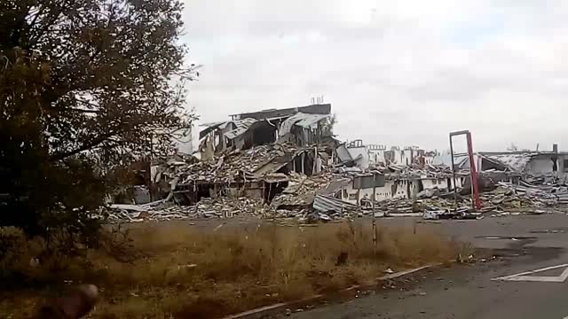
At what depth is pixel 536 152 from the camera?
240 feet

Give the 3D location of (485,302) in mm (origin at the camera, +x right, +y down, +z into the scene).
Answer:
(3273, 2334, 11102)

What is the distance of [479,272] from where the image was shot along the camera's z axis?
15102mm

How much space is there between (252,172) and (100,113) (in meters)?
42.0

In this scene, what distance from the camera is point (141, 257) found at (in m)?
15.4

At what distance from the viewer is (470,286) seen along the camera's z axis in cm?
1301

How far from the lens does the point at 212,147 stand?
6319 cm

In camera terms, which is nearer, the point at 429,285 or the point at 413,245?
the point at 429,285

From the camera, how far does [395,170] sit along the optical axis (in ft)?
188

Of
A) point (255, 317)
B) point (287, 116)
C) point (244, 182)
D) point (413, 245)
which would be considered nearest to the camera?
point (255, 317)

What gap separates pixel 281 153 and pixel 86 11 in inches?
1711

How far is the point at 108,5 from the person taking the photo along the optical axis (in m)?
12.2

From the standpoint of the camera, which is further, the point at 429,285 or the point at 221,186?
the point at 221,186

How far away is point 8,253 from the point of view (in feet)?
40.9

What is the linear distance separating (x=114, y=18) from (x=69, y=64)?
1.37 metres

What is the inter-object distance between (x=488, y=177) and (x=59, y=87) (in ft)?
158

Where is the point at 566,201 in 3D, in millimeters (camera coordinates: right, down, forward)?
(19186, 2861, 46281)

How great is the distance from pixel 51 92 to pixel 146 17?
104 inches

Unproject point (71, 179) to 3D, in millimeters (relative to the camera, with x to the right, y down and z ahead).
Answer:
(-3607, 339, 11570)

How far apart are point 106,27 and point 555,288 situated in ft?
30.6

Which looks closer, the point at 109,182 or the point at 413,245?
the point at 109,182

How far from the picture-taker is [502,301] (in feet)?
36.6

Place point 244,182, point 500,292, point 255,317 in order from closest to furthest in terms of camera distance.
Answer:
1. point 255,317
2. point 500,292
3. point 244,182
